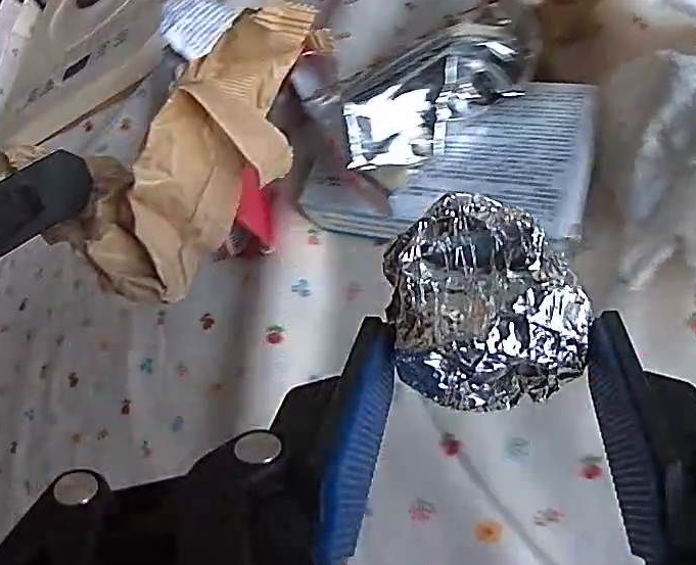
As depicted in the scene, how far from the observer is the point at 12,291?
1.164ft

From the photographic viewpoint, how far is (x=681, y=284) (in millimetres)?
184

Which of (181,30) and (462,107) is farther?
(181,30)

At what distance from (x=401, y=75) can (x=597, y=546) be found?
168 millimetres

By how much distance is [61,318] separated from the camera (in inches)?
12.65

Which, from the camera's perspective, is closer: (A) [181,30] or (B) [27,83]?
(A) [181,30]

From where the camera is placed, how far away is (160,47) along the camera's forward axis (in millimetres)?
359

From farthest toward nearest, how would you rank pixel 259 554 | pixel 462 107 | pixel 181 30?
pixel 181 30 → pixel 462 107 → pixel 259 554

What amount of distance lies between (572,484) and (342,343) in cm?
9.9

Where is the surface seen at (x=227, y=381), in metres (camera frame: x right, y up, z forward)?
(-0.049, -0.041, 0.250)

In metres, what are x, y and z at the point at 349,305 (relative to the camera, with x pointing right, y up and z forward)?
(0.000, -0.009, 0.242)

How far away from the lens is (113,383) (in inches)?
11.13

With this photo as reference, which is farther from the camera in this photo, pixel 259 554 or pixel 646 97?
pixel 646 97

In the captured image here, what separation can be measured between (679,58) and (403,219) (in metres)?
0.109

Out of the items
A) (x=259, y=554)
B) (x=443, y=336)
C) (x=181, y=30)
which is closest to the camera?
(x=259, y=554)

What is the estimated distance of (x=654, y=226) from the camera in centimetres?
17.3

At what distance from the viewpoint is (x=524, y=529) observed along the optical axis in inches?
7.01

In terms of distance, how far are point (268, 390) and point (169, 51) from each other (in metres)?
0.175

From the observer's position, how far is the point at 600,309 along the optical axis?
0.195 metres

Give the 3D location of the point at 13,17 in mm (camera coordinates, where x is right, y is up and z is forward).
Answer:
(-321, 218, 484)

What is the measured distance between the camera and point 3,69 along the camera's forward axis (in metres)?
0.478

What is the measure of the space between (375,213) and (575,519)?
0.126 meters

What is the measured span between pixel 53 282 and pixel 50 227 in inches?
7.12
